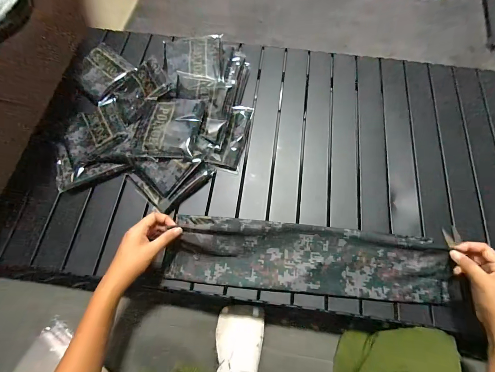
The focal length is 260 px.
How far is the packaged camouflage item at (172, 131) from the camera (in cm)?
49.6
